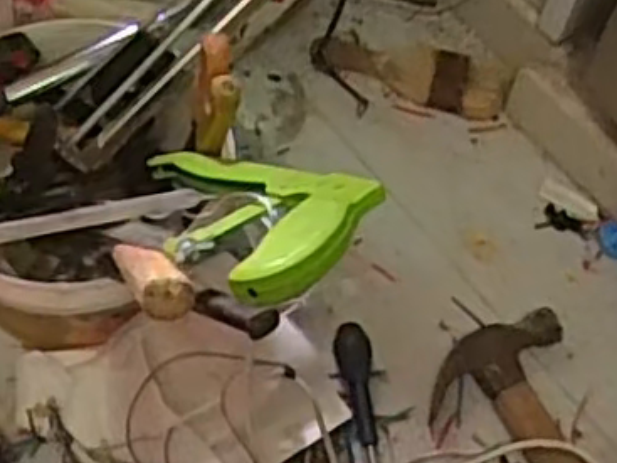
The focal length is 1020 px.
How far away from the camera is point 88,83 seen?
0.742m

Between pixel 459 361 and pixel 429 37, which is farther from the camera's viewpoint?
pixel 429 37

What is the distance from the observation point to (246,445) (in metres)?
0.725

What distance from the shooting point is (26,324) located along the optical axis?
2.505 ft

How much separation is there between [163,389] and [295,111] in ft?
0.982

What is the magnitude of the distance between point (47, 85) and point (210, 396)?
0.255 meters

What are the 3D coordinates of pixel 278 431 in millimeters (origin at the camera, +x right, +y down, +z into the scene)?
(-23, 151, 769)

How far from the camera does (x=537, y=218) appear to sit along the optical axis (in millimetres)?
895

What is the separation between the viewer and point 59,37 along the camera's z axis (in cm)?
76.5

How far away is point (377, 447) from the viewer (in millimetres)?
780

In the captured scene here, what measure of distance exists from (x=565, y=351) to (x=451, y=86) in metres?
0.263

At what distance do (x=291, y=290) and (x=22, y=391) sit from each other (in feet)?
1.119

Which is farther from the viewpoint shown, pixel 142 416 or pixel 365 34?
pixel 365 34

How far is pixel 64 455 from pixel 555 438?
370mm

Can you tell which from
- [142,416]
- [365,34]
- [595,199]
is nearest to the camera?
[142,416]

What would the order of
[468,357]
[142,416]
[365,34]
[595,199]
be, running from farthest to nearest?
[365,34]
[595,199]
[468,357]
[142,416]

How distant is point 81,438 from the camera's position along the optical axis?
0.757 m

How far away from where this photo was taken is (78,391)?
75.9cm

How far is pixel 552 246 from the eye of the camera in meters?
0.878

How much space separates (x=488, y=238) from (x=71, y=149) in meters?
0.364

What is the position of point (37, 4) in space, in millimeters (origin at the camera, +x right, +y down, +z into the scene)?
(-217, -182, 804)

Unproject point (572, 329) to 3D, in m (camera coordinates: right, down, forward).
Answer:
(0.214, 0.079, 0.842)
